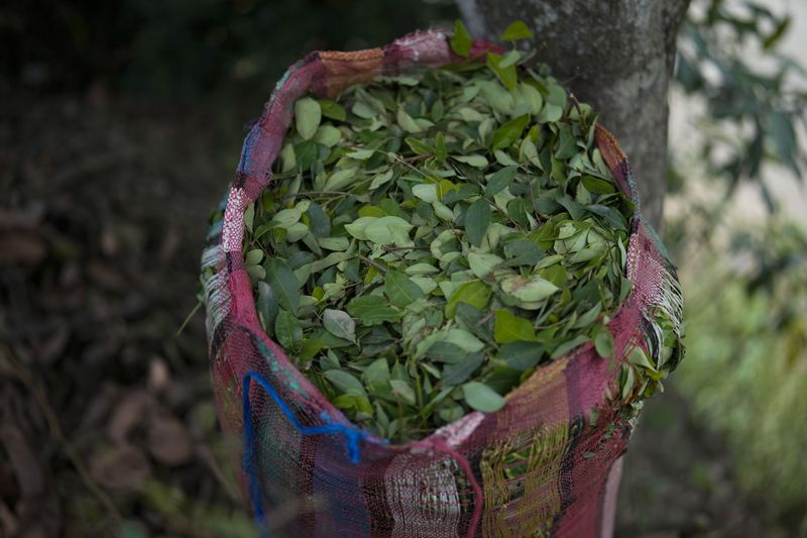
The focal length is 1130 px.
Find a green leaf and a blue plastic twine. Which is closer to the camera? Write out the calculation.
Green leaf: at (783, 138), depth ≈ 149.8 cm
Blue plastic twine: at (303, 430), depth ≈ 108.6 cm
Comparison: 108.6 < 149.8
Closer to the camera: blue plastic twine
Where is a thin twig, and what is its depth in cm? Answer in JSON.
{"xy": [317, 193], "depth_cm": 122.8}
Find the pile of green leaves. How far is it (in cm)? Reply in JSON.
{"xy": [438, 238], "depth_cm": 118.2}
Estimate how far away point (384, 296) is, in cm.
114.9
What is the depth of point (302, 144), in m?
1.263
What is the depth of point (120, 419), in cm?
174.0
